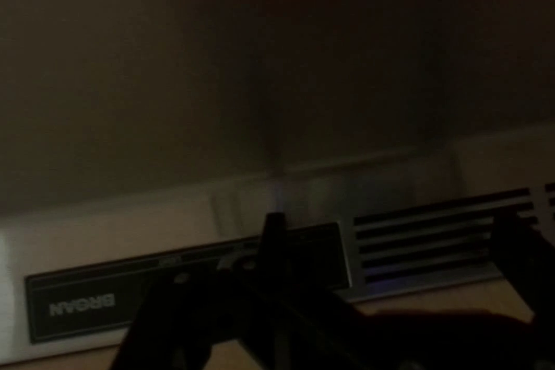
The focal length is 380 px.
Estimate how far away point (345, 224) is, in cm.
17.4
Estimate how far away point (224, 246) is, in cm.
17.4
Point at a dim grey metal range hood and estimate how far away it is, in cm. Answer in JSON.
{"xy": [410, 200], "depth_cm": 17.4}
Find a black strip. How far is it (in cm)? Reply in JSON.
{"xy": [498, 196], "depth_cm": 17.4}
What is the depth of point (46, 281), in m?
0.174
